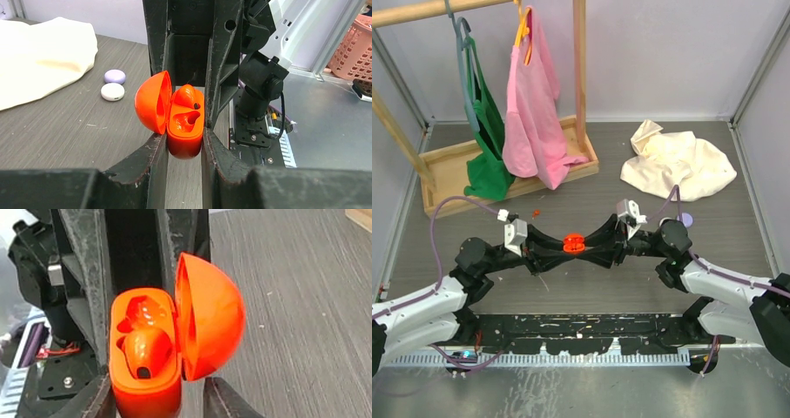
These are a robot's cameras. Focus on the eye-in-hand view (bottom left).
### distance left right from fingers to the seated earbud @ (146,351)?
Left: 0.3 cm.

